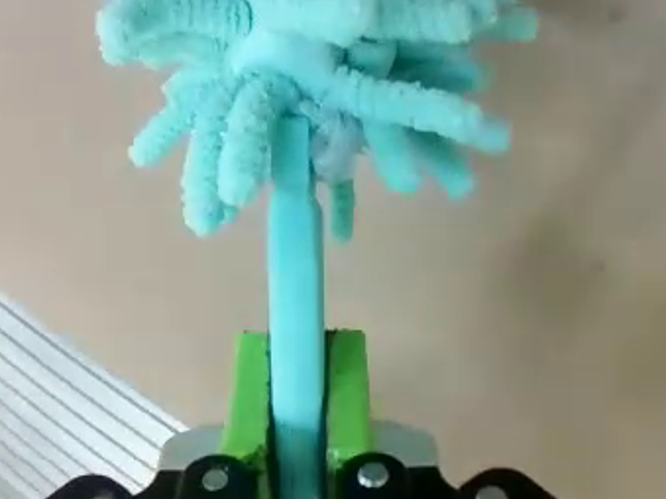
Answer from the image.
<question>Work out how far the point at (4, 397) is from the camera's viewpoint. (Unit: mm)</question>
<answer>640 mm</answer>
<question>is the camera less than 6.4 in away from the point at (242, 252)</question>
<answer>no</answer>
